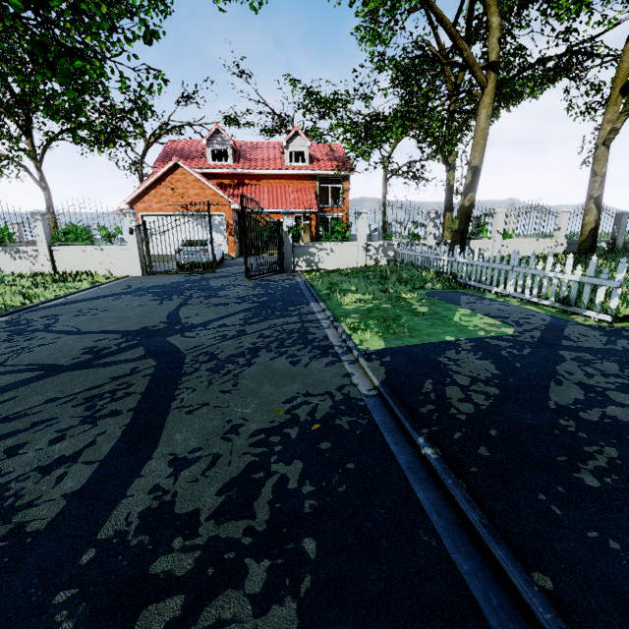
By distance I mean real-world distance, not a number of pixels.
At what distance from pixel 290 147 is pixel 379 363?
989 inches

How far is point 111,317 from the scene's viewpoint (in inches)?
260

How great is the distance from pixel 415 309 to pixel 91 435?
589cm

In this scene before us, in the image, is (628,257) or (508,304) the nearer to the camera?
(508,304)

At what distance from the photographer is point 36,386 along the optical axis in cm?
366

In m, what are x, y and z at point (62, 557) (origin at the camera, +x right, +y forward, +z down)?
(-1.39, 1.73, 1.34)

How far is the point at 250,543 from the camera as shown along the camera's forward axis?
5.93 feet

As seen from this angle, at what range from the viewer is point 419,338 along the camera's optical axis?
198 inches

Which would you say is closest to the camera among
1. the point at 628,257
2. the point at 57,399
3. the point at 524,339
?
the point at 57,399

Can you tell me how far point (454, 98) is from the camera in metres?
19.4

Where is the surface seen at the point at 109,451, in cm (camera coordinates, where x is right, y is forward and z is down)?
(-167, 257, 112)

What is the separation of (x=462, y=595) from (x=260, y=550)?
106cm

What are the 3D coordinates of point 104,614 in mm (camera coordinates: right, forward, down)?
(-983, 1473, 1406)

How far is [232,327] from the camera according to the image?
5.85m

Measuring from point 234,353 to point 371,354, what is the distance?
199 centimetres

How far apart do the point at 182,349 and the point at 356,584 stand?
13.1 feet

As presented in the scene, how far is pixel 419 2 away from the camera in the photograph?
49.3ft

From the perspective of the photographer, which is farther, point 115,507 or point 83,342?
point 83,342

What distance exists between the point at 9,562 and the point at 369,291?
27.3ft

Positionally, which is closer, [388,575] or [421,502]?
[388,575]

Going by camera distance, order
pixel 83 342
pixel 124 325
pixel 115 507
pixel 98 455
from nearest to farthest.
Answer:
1. pixel 115 507
2. pixel 98 455
3. pixel 83 342
4. pixel 124 325

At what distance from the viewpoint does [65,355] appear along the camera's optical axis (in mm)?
4598

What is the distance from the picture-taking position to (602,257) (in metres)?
13.5
